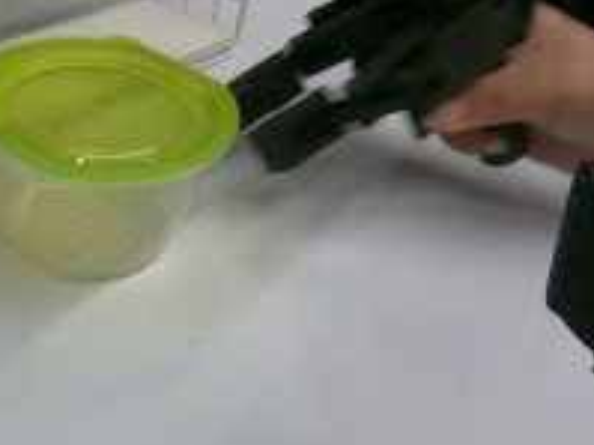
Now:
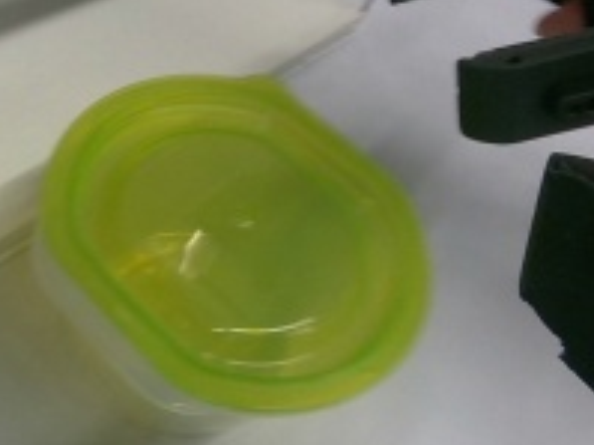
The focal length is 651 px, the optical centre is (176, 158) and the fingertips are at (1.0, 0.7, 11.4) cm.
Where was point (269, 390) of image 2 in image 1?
[128, 172]
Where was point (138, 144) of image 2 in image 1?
[25, 75]
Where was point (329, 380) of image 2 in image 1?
[169, 164]
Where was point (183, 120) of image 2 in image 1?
[59, 62]
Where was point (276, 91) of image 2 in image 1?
[130, 43]
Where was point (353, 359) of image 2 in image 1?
[184, 155]
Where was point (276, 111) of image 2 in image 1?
[130, 55]
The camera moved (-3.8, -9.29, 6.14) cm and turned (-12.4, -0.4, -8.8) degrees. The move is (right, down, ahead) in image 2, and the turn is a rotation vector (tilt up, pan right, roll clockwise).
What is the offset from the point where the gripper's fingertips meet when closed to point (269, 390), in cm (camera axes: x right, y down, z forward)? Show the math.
In image 1: (128, 172)
Lens distortion: small
Corrected for the turn = (128, 172) rotated by (12.4, 0.4, 8.8) degrees = (141, 23)
Shift in y = 23 - 390 = -367 px
Pixels from centre = 23 - 158 = -135 px
Depth = (focal length × move down - pixels from centre × move ahead) / shift = (651 × (-9.29) - (-135) × 6.14) / (-367) = (-6047.79 - (-828.9)) / (-367) = -5218.89 / (-367) = 14.2 cm
Right of the camera = (x - centre x) × depth / focal length = (269 - 176) × 14.2 / 651 = 2.0 cm
Down from the camera = (y - centre y) × depth / focal length = (390 - 158) × 14.2 / 651 = 5.1 cm
Offset = (right, down, depth) - fingertips = (2.0, 5.1, 14.2) - (1.0, 0.7, 11.4) = (1.0, 4.4, 2.8) cm
Would the fingertips close on that exact spot? no
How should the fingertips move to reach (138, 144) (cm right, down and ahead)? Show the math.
In image 1: (25, 75)
Lens distortion: small
Corrected for the turn = (25, 75) rotated by (12.4, 0.4, 8.8) degrees = (48, -98)
Shift in y = -98 - 144 = -242 px
Pixels from centre = -98 - 158 = -256 px
Depth = (focal length × move down - pixels from centre × move ahead) / shift = (651 × (-9.29) - (-256) × 6.14) / (-242) = (-6047.79 - (-1571.84)) / (-242) = -4475.95 / (-242) = 18.5 cm
Right of the camera = (x - centre x) × depth / focal length = (138 - 176) × 18.5 / 651 = -1.1 cm
Down from the camera = (y - centre y) × depth / focal length = (144 - 158) × 18.5 / 651 = -0.4 cm
Offset = (right, down, depth) - fingertips = (-1.1, -0.4, 18.5) - (1.0, 0.7, 11.4) = (-2.1, -1.1, 7.1) cm
Would the fingertips close on that exact spot? no
